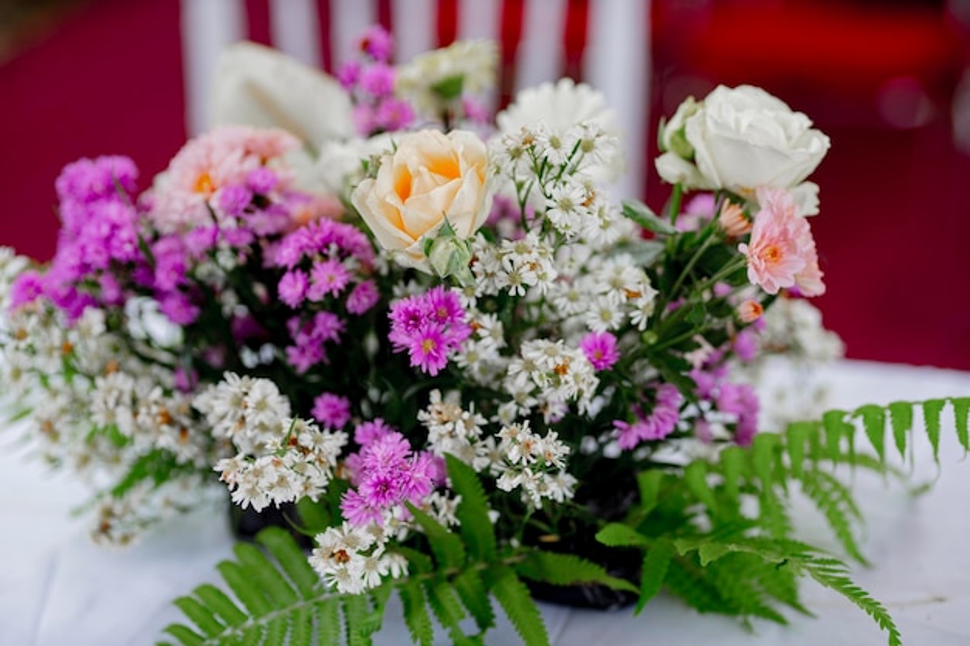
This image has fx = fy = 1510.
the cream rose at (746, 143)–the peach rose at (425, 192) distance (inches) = 5.3
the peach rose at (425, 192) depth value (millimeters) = 593
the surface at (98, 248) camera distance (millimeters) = 684
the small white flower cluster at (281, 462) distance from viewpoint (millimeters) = 594
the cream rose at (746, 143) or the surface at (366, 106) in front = cream rose at (746, 143)
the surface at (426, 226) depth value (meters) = 0.592
